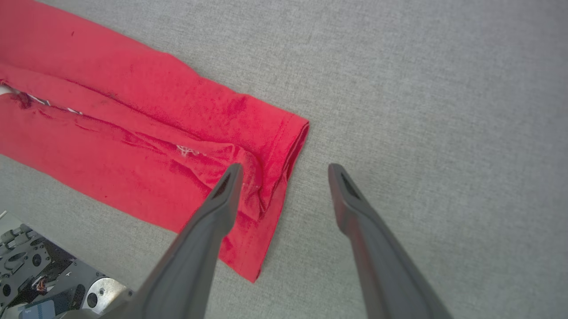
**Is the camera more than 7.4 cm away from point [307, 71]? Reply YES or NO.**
YES

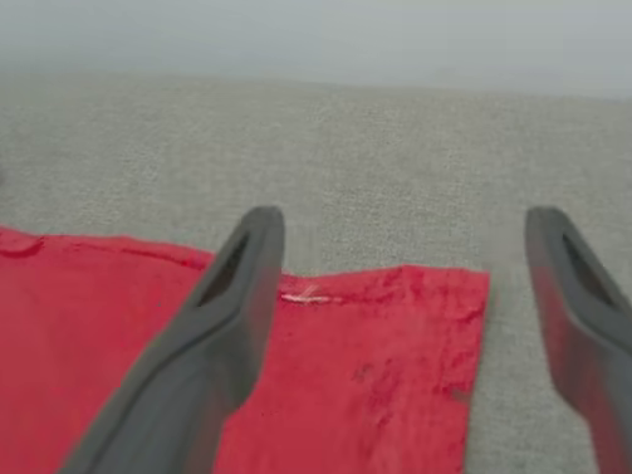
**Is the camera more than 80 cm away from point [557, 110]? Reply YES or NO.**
NO

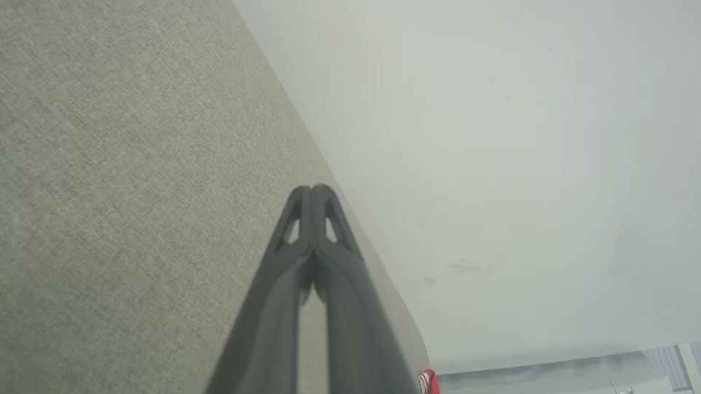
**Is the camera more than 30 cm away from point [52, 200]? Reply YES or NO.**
NO

